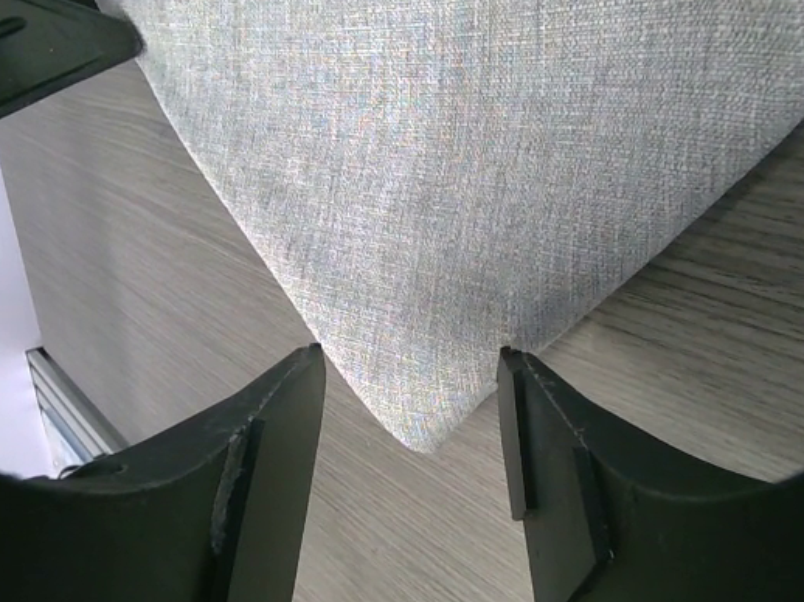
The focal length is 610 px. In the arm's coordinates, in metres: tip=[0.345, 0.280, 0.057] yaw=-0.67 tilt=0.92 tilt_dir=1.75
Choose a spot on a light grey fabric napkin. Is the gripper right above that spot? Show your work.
Light grey fabric napkin: at (457, 123)
Where the gripper would land: (476, 338)
Error right in the image ≈ -0.013 m
Error up in the image ≈ 0.056 m
Image right, in the arm's axes = (cos(yaw), sin(yaw)) = (cos(-0.67), sin(-0.67)) = (0.784, -0.621)
Image up, in the arm's axes = (-sin(yaw), cos(yaw)) = (0.621, 0.784)
Move = error right * image right + error up * image up = -0.013 * (0.784, -0.621) + 0.056 * (0.621, 0.784) = (0.025, 0.052) m
Goal = tip + move = (0.345, 0.280) + (0.025, 0.052) = (0.370, 0.332) m
Distance to move = sqrt(0.025^2 + 0.052^2) = 0.058 m
Lined up (within 0.02 m)? 0.058 >= 0.02, so no
